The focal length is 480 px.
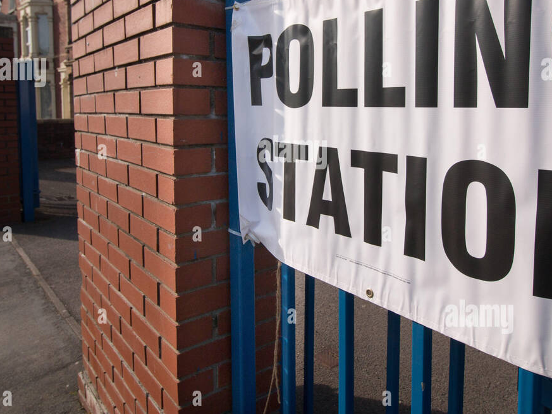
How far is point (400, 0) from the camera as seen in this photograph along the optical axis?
42.1 inches

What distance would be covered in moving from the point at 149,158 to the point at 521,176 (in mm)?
1278

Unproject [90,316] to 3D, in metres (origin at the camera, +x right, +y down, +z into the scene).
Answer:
(-0.97, 0.57, 2.62)

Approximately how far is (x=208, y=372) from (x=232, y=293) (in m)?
0.29

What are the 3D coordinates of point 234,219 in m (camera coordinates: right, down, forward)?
(-0.15, 0.04, 1.71)

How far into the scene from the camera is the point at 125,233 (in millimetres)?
2065

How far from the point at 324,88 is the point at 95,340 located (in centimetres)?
197

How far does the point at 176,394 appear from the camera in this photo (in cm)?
171

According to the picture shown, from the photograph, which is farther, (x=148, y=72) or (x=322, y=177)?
(x=148, y=72)

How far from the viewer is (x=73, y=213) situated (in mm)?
7468

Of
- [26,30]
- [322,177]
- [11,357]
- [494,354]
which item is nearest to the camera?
[494,354]

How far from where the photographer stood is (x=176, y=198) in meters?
1.61

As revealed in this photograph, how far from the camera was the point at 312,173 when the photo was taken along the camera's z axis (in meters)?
1.36

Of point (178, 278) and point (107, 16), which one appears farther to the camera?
point (107, 16)

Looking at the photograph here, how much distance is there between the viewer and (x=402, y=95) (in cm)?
108

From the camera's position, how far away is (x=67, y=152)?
1468 cm

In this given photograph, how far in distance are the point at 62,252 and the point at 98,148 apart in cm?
367

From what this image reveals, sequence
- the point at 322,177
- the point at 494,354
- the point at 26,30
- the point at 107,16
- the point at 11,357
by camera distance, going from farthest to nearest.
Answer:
the point at 26,30 → the point at 11,357 → the point at 107,16 → the point at 322,177 → the point at 494,354

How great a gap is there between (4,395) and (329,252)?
239 centimetres

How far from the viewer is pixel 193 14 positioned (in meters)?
1.58

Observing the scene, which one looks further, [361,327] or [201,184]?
[361,327]

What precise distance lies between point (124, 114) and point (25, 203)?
586 centimetres

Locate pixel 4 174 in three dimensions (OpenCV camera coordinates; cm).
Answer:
(-381, -47, 692)
